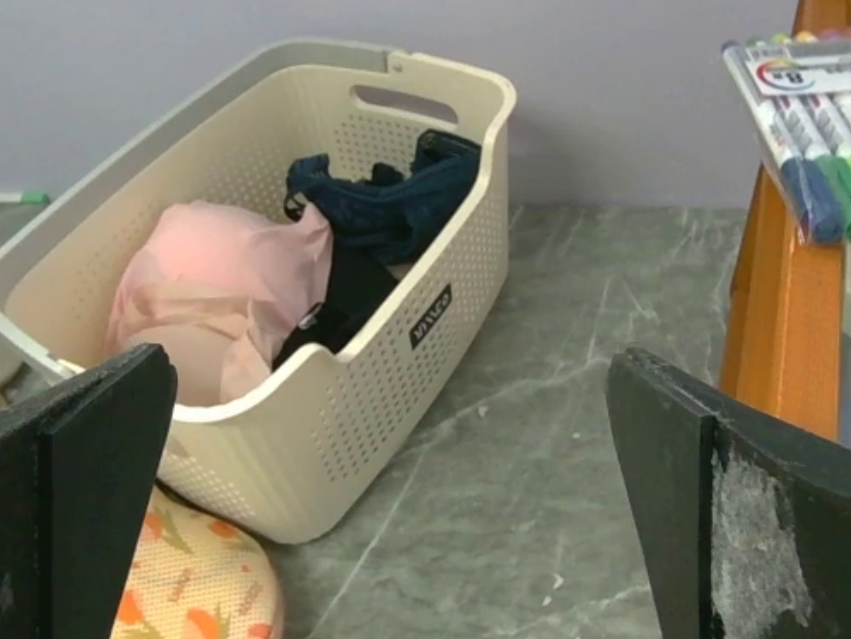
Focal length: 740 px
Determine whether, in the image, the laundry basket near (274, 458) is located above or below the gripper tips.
Below.
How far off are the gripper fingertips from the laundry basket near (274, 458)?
32.0 cm.
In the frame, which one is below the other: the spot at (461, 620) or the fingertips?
The spot at (461, 620).
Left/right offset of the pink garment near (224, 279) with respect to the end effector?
Left: 14.3 cm.
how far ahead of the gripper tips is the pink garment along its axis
28.2 cm.
